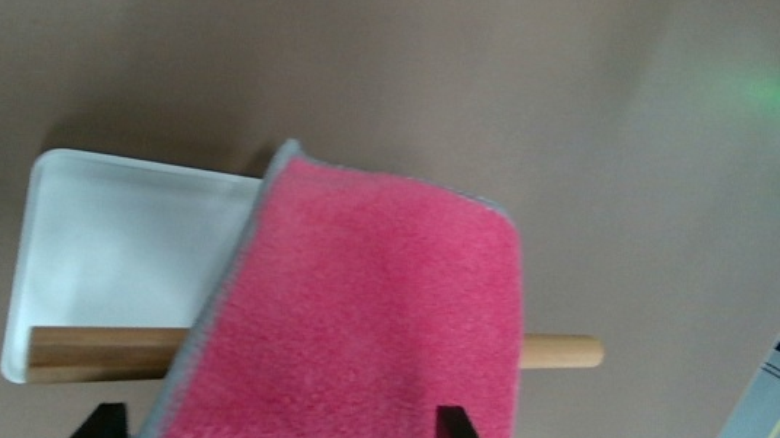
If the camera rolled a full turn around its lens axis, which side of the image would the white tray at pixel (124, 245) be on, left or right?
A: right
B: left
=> B
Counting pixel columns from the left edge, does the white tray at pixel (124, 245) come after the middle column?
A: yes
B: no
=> B
